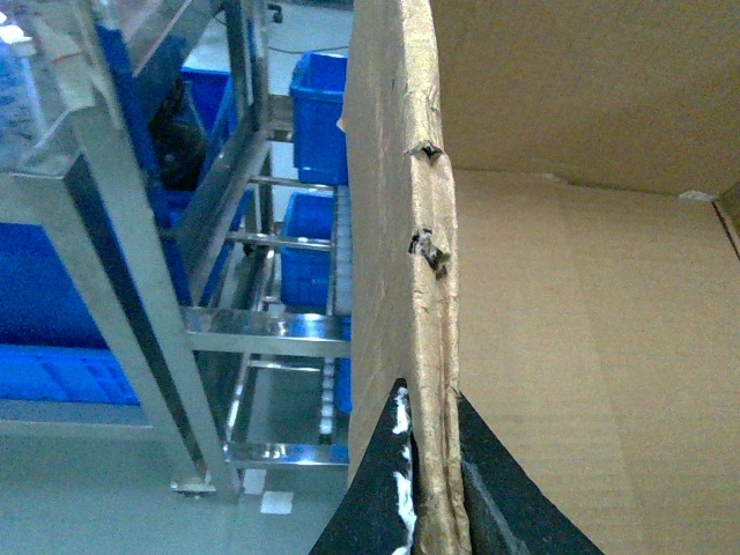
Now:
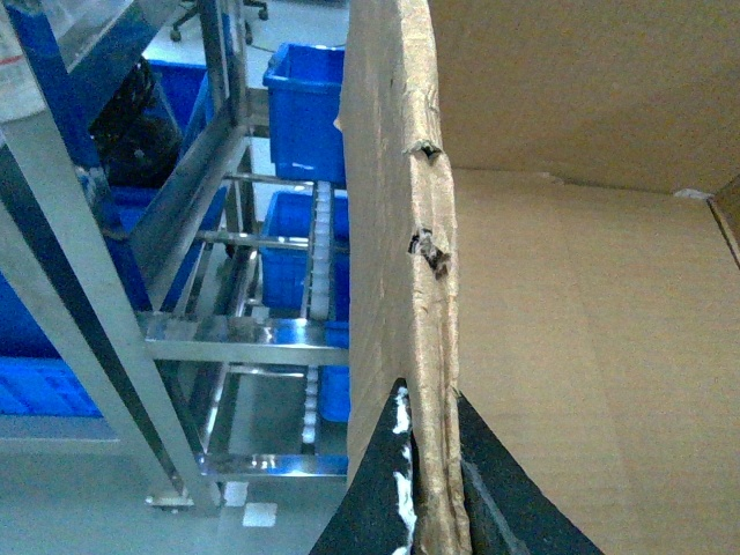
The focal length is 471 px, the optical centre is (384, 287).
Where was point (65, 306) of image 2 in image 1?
[118, 300]
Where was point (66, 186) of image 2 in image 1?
[130, 188]
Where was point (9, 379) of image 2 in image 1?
[55, 367]
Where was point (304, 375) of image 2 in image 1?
[320, 369]
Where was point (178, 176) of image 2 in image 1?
[210, 179]
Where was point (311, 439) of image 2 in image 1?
[328, 431]
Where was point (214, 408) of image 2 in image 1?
[236, 401]
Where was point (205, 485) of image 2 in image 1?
[227, 471]
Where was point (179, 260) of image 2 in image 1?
[212, 259]
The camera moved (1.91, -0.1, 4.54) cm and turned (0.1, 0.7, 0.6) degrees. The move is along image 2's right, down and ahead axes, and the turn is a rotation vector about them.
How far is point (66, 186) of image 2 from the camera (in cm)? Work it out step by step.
Match in image 1: (130, 188)
Lens distortion: small
Without the rotation = (130, 188) rotated by (-0.1, -0.7, -0.6) degrees = (122, 191)
Disparity in x = 122 − 66 = 56 px
Pixels from centre = 122 − 384 = -262 px
Depth = (focal length × move right − pixels from centre × move ahead) ÷ disparity = (471 × 1.91 − (-262) × 4.54) ÷ 56 = (899.61 − (-1189.48)) ÷ 56 = 2089.09 ÷ 56 = 37.3 cm
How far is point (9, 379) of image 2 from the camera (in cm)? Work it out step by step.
Match in image 1: (55, 367)
Lens distortion: small
Without the rotation = (55, 367) rotated by (-0.1, -0.7, -0.6) degrees = (47, 372)
Disparity in x = 47 − 9 = 38 px
Pixels from centre = 47 − 384 = -337 px
Depth = (focal length × move right − pixels from centre × move ahead) ÷ disparity = (471 × 1.91 − (-337) × 4.54) ÷ 38 = (899.61 − (-1529.98)) ÷ 38 = 2429.59 ÷ 38 = 63.9 cm
